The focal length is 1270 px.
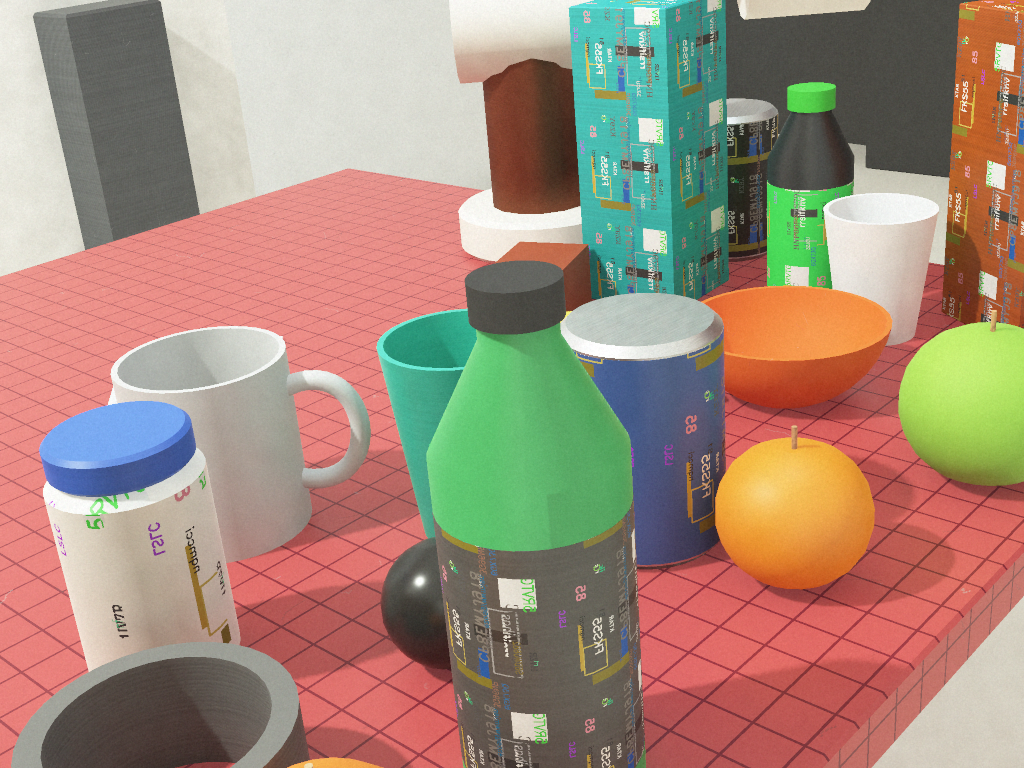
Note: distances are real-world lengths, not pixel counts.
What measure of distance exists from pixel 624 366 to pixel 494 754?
0.593 ft

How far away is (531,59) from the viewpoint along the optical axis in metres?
0.951

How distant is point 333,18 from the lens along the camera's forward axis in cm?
318.7

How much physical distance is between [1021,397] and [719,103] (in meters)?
0.359

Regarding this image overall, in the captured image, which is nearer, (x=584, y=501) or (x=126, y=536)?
(x=584, y=501)

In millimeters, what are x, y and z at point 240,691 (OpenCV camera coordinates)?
(-99, 112, 462)

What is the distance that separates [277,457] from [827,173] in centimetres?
40.3

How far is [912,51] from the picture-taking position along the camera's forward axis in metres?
3.425

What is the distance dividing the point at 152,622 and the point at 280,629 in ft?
0.242

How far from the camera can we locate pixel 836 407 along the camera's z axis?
0.718 m

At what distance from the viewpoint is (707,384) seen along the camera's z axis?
55.0 centimetres

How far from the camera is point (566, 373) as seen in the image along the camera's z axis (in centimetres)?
38.5

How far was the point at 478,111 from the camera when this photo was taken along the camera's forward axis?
3584mm

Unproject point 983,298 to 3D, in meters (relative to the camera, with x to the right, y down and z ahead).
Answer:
(0.293, -0.053, 0.790)

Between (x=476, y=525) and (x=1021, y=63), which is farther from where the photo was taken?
(x=1021, y=63)

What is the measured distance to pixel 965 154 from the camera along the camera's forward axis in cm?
78.0

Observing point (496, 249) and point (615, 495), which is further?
point (496, 249)
